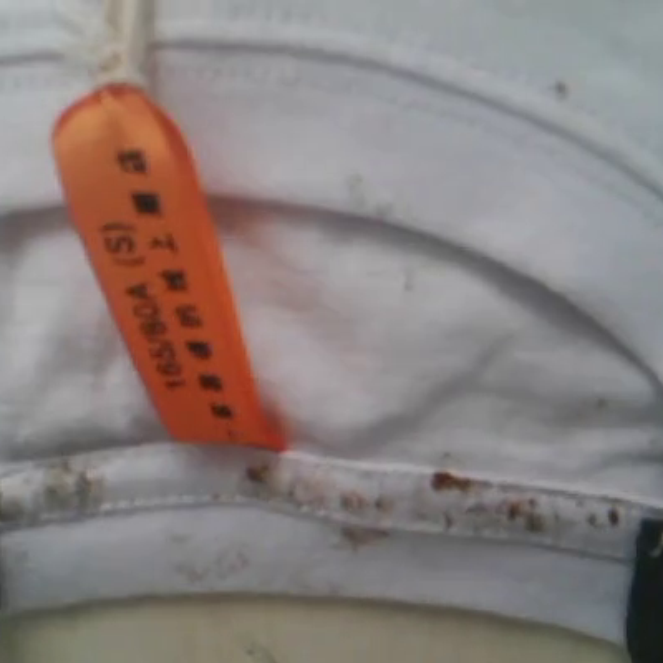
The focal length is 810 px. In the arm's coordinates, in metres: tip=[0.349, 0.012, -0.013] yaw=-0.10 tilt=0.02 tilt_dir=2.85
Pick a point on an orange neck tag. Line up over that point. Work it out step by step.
Orange neck tag: pixel (156, 264)
Going straight down, the gripper lands at: (321, 574)
Gap right in the picture ~ -0.019 m
Gap up in the picture ~ 0.048 m
Picture right, in the arm's axes = (cos(yaw), sin(yaw)) = (cos(-0.10), sin(-0.10)) = (0.995, -0.100)
Picture up, in the arm's axes = (-sin(yaw), cos(yaw)) = (0.100, 0.995)
Move = gap right * picture right + gap up * picture up = -0.019 * (0.995, -0.100) + 0.048 * (0.100, 0.995) = (-0.014, 0.050) m
New position = tip + move = (0.349, 0.012) + (-0.014, 0.050) = (0.335, 0.062) m
Length of the move = sqrt((-0.014)**2 + 0.050**2) = 0.052 m
Lined up before moving (within 0.02 m)? 0.052 >= 0.02, so no
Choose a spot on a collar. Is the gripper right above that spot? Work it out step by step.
Collar: pixel (330, 514)
Going straight down, the gripper lands at: (321, 574)
Gap right in the picture ~ 0.002 m
Gap up in the picture ~ 0.011 m
Picture right, in the arm's axes = (cos(yaw), sin(yaw)) = (cos(-0.10), sin(-0.10)) = (0.995, -0.100)
Picture up, in the arm's axes = (-sin(yaw), cos(yaw)) = (0.100, 0.995)
Move = gap right * picture right + gap up * picture up = 0.002 * (0.995, -0.100) + 0.011 * (0.100, 0.995) = (0.003, 0.011) m
New position = tip + move = (0.349, 0.012) + (0.003, 0.011) = (0.352, 0.023) m
Length of the move = sqrt(0.003**2 + 0.011**2) = 0.011 m
Lined up (within 0.02 m)? 0.011 < 0.02, so yes
